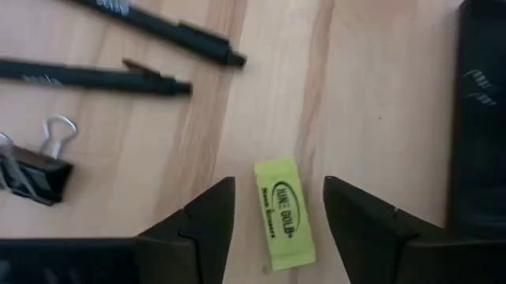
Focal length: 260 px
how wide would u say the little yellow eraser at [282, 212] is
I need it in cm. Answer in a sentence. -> The real-world width of the little yellow eraser at [282, 212] is close to 2.1 cm.
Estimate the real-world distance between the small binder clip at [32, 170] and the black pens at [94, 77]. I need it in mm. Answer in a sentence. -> The direct distance between the small binder clip at [32, 170] and the black pens at [94, 77] works out to 49 mm.
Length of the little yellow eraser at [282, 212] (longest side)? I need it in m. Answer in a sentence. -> End to end, the little yellow eraser at [282, 212] spans about 0.050 m.
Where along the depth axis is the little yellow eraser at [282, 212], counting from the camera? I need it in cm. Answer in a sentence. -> From the viewpoint of this photo, the little yellow eraser at [282, 212] is 11.9 cm away.
